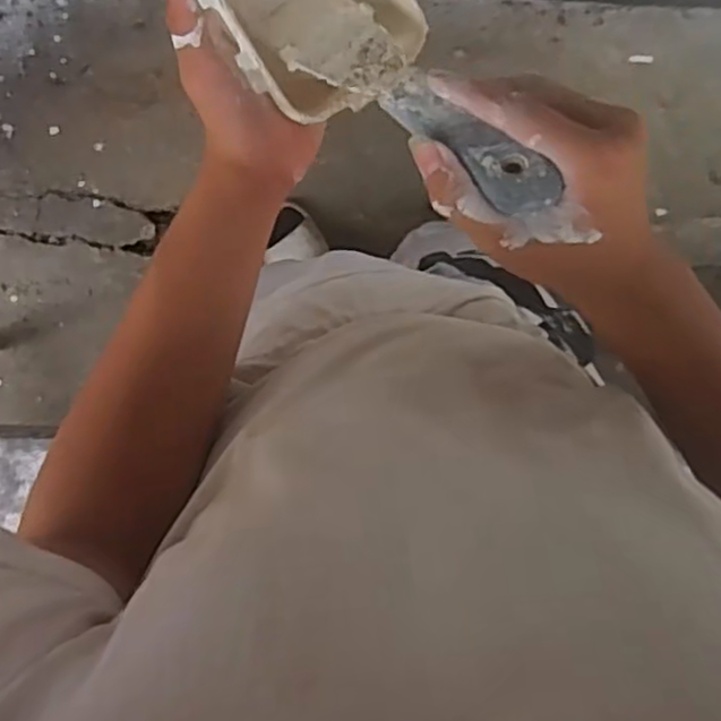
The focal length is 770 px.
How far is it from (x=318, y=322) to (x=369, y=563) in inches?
9.65

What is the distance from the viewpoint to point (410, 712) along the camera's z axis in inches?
8.60

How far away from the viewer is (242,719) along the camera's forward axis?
218mm

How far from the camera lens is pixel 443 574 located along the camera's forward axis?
26.3 centimetres

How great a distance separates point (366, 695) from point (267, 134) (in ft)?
0.943

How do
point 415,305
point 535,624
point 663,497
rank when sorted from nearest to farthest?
point 535,624, point 663,497, point 415,305

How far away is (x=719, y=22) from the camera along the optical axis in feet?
4.746

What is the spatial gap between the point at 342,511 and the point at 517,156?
171 millimetres

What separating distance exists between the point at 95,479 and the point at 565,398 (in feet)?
0.754

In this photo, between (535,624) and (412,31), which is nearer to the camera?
(535,624)

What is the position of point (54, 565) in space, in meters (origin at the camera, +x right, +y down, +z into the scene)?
(-0.135, 0.087, 0.352)

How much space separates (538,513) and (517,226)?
12.7cm

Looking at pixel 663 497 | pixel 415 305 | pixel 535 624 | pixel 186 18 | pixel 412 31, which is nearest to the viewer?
pixel 535 624

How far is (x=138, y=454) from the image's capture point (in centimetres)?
39.9

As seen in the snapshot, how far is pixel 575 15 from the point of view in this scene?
4.629 feet

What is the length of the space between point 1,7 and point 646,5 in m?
1.213

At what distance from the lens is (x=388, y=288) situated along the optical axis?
0.516m

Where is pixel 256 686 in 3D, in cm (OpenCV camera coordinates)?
(-2.9, 8.4, 22.6)

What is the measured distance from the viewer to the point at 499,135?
343 mm

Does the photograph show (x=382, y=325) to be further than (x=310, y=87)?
Yes

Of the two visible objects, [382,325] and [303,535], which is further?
[382,325]

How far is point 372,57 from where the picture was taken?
0.382 m

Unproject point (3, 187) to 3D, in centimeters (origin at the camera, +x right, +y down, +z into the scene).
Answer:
(-66.1, -32.0, 134.2)
